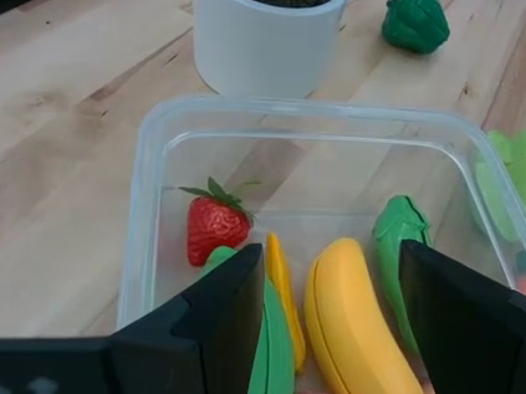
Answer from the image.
how far forward must the claw go to be level with the container at (265, 42)
A rough figure will do.
15 centimeters

Left/right offset of the strawberry with respect to the end effector? A rough figure will do.
Left: 4 centimeters

Advance the TCP 4 centimeters along its approach direction: would it remain short of the strawberry? Return a boolean.
True

how much the gripper must go left-right, up-down and front-back for touching the banana at (364, 366)? A rough figure will do.
Right: 2 centimeters, down: 7 centimeters, forward: 3 centimeters

how much do we translate the arm in the plane perpendicular to the gripper's axis to target the container at (265, 42)
A rough figure will do.
Left: 3 centimeters, up: 6 centimeters

